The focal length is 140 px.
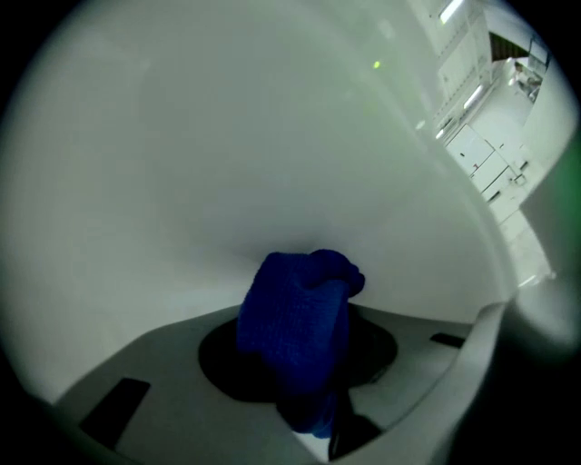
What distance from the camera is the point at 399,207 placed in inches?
3.50

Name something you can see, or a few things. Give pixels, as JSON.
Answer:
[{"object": "white inner wall", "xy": [228, 154]}, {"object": "blue cloth", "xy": [296, 313]}]

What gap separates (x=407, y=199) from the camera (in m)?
0.086
